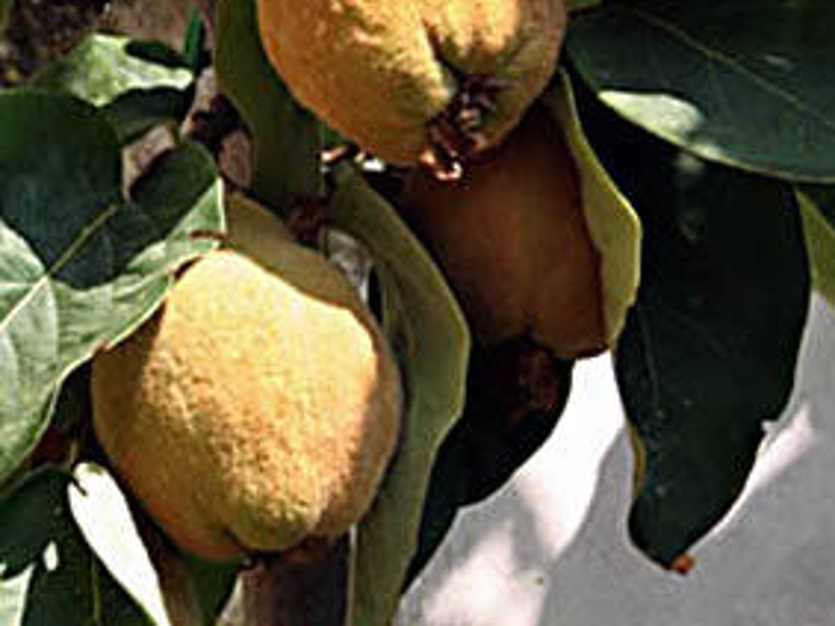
Determine the physical width of the quince fruit at pixel [252, 400]. Answer: My estimate is 8 centimeters.
How far back from the lens is the quince fruit at pixel [252, 400]? Answer: It's 93 centimeters away.
